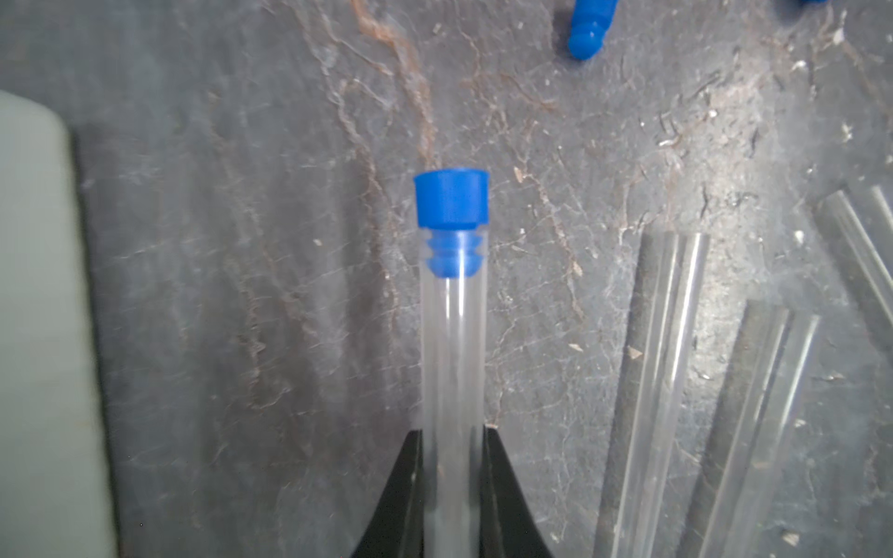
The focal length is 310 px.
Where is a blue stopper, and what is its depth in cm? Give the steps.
Location: (587, 22)
Edge pixels: (571, 22), (606, 31)
Span in the image = √((606 − 571)² + (31 − 22)²) = 36 px
Actual span ≈ 1.4 cm
Depth = focal length × actual span / span in the image = 310 × 1.4 / 36 = 12.1 cm
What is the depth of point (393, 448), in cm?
15.6
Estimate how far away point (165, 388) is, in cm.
17.7
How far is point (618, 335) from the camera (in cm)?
13.6
